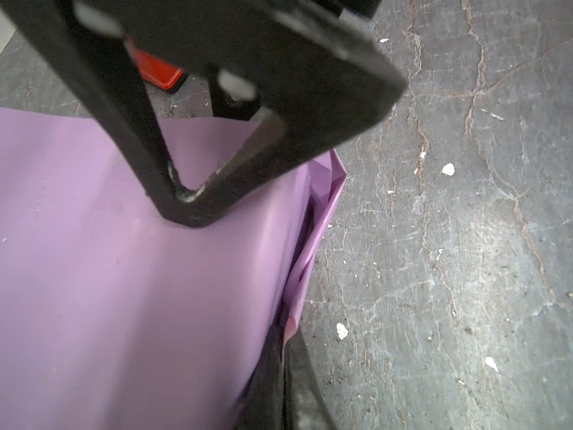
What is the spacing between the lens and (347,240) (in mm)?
152

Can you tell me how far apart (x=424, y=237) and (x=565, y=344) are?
73mm

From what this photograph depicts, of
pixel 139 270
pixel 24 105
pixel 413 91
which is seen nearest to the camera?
pixel 139 270

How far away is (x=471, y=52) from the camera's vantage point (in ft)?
0.549

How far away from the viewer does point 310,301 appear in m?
0.148

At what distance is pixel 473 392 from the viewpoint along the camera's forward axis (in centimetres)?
12.1

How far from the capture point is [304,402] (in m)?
0.064

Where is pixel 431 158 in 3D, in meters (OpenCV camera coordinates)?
(0.094, -0.034, 0.154)

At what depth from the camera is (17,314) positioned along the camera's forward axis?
99 millimetres

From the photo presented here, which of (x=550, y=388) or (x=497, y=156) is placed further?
(x=497, y=156)

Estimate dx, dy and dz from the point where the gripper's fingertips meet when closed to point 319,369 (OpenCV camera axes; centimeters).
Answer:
(2.0, 3.4, 4.2)

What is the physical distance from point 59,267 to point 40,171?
0.181 feet

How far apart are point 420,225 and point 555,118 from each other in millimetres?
103

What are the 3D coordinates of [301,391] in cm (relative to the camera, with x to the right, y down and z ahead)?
(0.4, 4.4, 6.7)

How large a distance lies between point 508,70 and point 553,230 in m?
0.103

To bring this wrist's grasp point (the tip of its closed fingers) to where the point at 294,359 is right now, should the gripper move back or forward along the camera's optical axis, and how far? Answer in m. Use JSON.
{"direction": "back", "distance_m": 0.019}

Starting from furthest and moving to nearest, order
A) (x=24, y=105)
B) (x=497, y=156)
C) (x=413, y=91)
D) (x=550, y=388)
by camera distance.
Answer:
(x=24, y=105)
(x=413, y=91)
(x=497, y=156)
(x=550, y=388)

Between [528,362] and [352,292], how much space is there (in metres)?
0.085

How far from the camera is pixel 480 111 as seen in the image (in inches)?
6.11

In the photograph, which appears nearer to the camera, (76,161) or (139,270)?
(139,270)

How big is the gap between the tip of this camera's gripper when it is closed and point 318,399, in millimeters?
33

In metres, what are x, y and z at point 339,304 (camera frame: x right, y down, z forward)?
(0.031, 0.049, 0.144)

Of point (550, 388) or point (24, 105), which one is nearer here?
point (550, 388)

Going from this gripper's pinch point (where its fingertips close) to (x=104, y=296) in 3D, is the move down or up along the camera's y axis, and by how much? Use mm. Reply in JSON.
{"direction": "up", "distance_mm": 18}

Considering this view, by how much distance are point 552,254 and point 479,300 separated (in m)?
0.044

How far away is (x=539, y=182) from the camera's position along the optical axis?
0.451ft

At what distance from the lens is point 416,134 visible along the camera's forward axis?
0.160 m
